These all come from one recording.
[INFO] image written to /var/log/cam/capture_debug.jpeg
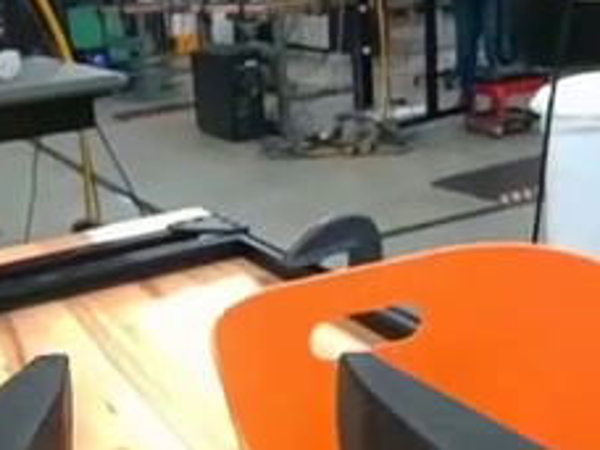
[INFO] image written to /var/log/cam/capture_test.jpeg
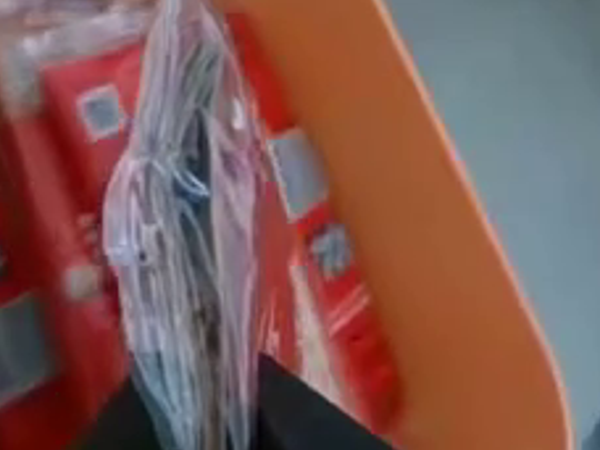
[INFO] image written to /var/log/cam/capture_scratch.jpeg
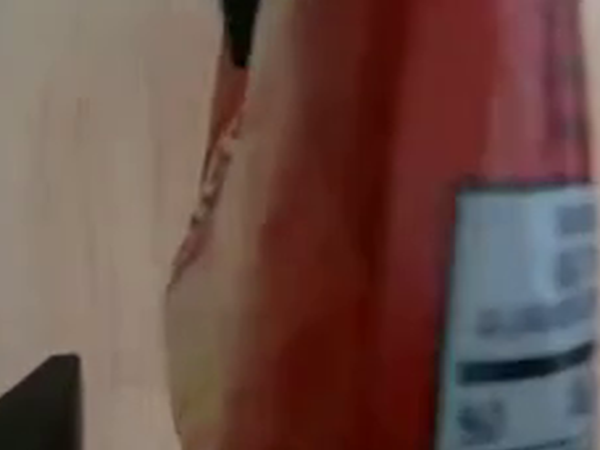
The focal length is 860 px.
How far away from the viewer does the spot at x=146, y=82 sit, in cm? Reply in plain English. Seen from the camera, the spot at x=146, y=82 lies at a depth of 17.9 centimetres.
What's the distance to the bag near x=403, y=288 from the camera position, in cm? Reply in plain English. The range from the camera to the bag near x=403, y=288 is 5.4 centimetres.
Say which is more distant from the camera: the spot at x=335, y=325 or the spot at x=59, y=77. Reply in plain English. Of the spot at x=335, y=325 and the spot at x=59, y=77, the more remote from the camera is the spot at x=59, y=77.
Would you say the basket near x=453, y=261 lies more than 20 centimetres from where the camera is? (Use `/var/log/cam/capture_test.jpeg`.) Yes
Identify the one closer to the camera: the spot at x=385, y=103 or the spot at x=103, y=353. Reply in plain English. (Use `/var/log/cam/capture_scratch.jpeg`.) Measured from the camera, the closer of the spot at x=385, y=103 and the spot at x=103, y=353 is the spot at x=385, y=103.
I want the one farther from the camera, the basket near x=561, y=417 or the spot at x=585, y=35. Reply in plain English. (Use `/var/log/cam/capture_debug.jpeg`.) Depth comparison of the basket near x=561, y=417 and the spot at x=585, y=35: the farther is the spot at x=585, y=35.
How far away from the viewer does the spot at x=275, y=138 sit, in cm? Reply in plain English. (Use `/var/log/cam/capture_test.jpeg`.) Looking through the camera, the spot at x=275, y=138 is about 31.9 centimetres away.
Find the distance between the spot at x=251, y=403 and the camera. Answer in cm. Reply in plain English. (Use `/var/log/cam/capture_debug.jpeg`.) The estimated depth of the spot at x=251, y=403 from the camera is 41.4 centimetres.
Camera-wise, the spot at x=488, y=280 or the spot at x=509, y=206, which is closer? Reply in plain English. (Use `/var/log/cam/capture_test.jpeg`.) For the spot at x=488, y=280 versus the spot at x=509, y=206, closer to the camera is the spot at x=488, y=280.
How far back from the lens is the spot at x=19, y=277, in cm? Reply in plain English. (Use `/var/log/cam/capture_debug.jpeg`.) The camera sees the spot at x=19, y=277 at a depth of 75.1 centimetres.
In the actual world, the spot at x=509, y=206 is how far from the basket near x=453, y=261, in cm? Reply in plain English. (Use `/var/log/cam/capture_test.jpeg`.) From the spot at x=509, y=206 to the basket near x=453, y=261 it is 181.5 centimetres.
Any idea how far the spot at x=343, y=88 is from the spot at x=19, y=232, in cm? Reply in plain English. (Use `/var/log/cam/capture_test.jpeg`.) The vector from the spot at x=343, y=88 to the spot at x=19, y=232 has a length of 12.9 centimetres.
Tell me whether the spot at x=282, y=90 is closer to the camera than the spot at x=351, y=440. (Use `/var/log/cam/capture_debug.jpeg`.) No
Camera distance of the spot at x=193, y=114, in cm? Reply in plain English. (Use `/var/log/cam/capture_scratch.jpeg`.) The spot at x=193, y=114 sits 18.4 centimetres from the camera.
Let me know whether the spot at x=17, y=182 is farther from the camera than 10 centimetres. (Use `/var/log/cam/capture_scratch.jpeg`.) Yes
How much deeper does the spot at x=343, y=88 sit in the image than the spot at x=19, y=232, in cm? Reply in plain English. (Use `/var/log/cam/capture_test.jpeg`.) From the camera, the spot at x=343, y=88 is more distant than the spot at x=19, y=232 by 5.8 centimetres.
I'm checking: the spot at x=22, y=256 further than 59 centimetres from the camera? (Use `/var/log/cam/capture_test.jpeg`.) No
